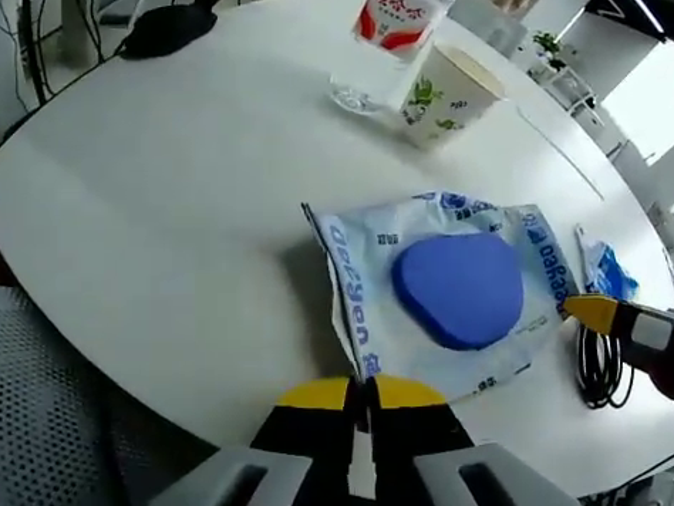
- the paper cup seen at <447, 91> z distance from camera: 18.3 cm
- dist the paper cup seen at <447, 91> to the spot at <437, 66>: 2.1 cm
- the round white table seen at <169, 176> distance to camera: 14.7 cm
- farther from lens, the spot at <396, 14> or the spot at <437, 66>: the spot at <437, 66>
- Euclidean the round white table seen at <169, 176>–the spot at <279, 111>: 9.5 cm
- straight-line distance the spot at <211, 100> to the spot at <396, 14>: 14.1 cm
